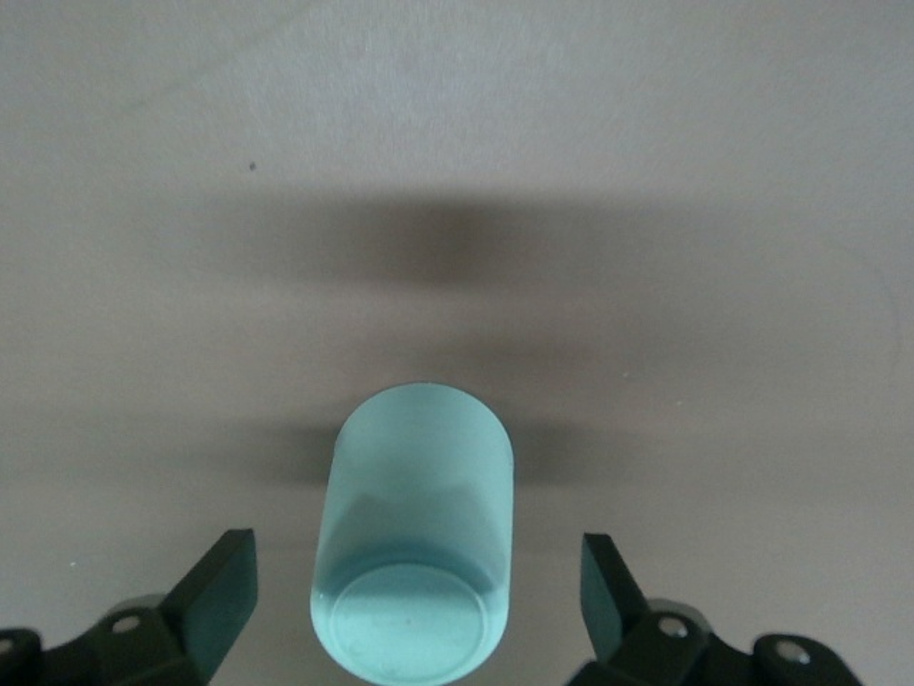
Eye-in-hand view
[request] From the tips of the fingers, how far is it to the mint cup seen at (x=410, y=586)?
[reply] The fingertips are 0.9 in from the mint cup seen at (x=410, y=586).
